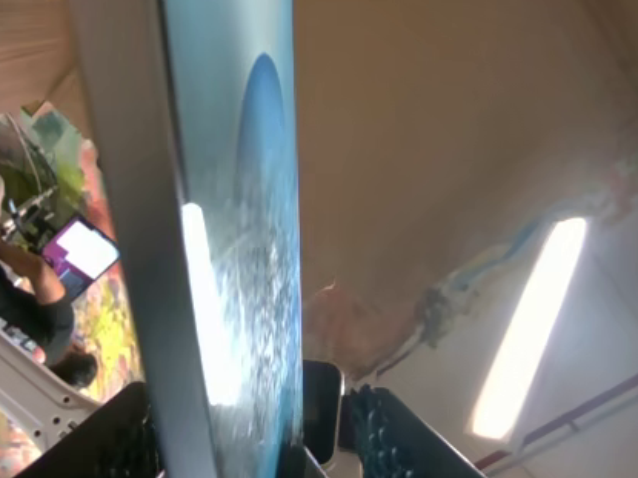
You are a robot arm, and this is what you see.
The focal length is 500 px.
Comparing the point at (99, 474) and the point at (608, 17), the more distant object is the point at (608, 17).
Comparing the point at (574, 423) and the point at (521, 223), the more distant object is the point at (574, 423).
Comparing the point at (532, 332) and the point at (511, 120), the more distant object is the point at (532, 332).
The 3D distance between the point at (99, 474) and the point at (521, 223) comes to 999 mm.
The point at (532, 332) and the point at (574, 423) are 535 mm apart.
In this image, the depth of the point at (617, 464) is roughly 2244 mm.
